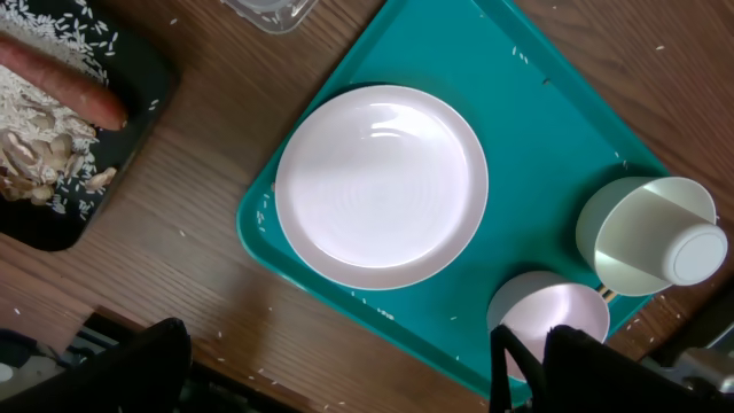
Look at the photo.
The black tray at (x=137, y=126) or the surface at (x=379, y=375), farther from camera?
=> That would be the surface at (x=379, y=375).
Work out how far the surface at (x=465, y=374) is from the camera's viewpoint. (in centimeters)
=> I'd say 42.4 centimeters.
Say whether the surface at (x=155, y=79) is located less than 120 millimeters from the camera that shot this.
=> no
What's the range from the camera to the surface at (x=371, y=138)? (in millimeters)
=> Close to 323 millimeters.
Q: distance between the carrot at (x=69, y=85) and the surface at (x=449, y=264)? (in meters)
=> Close to 0.346 meters.
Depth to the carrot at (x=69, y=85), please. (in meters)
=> The camera is 0.258 meters from the carrot at (x=69, y=85).
